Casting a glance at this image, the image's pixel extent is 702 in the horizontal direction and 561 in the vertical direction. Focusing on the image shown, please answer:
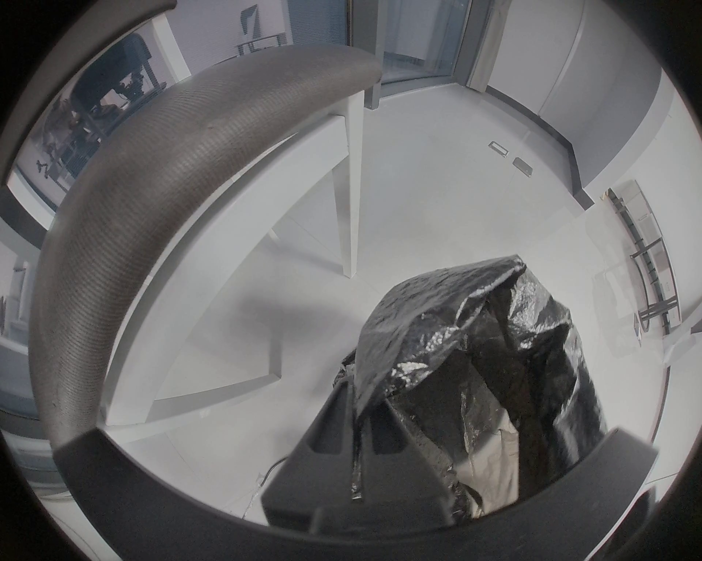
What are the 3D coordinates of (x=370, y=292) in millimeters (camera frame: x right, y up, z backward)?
(51, -29, -488)

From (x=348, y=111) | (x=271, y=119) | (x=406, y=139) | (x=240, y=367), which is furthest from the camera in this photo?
(x=406, y=139)

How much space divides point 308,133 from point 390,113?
3.566 ft

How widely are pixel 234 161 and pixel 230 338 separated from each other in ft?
1.673

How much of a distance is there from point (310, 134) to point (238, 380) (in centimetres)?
53.1

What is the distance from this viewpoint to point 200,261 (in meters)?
0.096

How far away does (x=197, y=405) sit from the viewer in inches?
6.14

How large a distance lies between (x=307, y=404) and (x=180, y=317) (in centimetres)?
40.1

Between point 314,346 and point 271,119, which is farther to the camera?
point 314,346

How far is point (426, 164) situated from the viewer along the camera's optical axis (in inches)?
26.00

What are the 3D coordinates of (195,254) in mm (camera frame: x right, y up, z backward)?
(-91, 16, -91)

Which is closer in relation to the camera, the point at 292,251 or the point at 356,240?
the point at 356,240

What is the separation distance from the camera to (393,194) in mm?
598

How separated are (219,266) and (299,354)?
37.7 centimetres

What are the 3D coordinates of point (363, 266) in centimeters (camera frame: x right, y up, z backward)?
(3.5, 4.0, -51.2)

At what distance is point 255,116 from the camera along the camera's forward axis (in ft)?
0.190

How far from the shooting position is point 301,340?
447mm

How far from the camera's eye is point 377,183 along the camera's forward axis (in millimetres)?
616

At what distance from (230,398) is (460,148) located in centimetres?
118.6

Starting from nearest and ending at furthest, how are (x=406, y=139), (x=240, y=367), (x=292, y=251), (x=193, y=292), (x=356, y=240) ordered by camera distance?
(x=193, y=292)
(x=356, y=240)
(x=240, y=367)
(x=292, y=251)
(x=406, y=139)

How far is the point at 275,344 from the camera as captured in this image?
44.2 centimetres

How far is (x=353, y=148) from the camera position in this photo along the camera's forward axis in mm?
165

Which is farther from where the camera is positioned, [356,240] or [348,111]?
[356,240]
